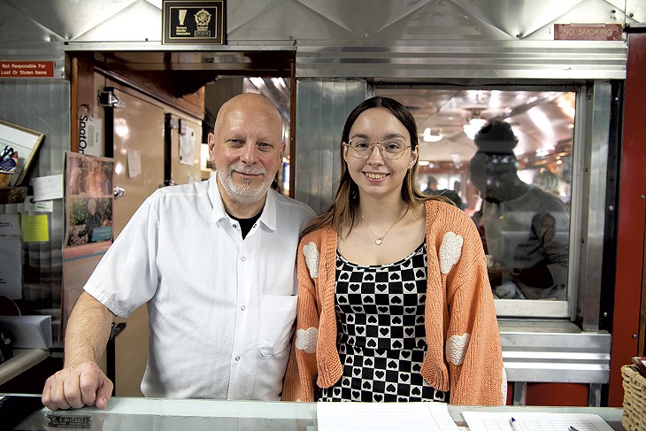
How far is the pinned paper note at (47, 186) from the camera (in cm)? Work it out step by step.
Edge pixels: (32, 187), (63, 187)
Actual size: about 15.8 cm
Size in the image = 63 - 32 = 31 px
Focal length: about 500 px
Depth = focal length * actual size / size in the image = 500 * 15.8 / 31 = 254.8 cm
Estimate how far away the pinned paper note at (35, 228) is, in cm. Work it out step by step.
Edge pixels: (35, 214), (35, 242)
Actual size: about 14.4 cm
Size in the image = 242 - 214 = 28 px
Depth = focal length * actual size / size in the image = 500 * 14.4 / 28 = 257.1 cm
